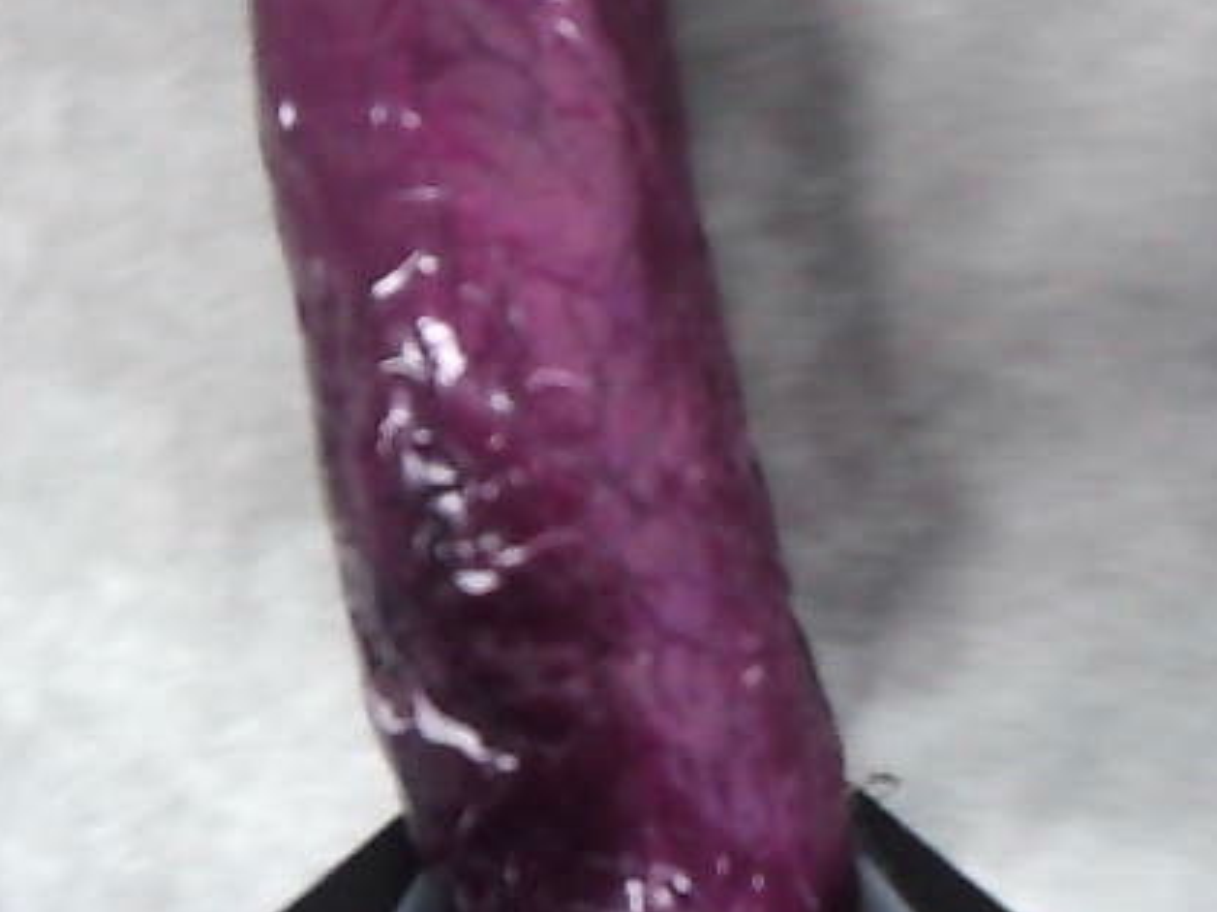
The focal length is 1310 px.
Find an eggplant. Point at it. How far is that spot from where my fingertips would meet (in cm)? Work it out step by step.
Where the fingertips would meet: at (652, 821), depth ~ 13.4 cm
Eggplant: at (556, 515), depth ~ 9.1 cm
Forward = object depth - fingertip depth = 9.1 - 13.4 = -4.3 cm
Right of the fingertips ~ -0.7 cm
Down from the fingertips ~ -3.0 cm
Distance = sqrt(forward**2 + right**2 + down**2) = sqrt((-4.3)**2 + (-0.7)**2 + (-3.0)**2) = 5.3 cm
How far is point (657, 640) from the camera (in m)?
0.09
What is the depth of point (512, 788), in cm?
9.5
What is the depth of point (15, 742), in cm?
15.9
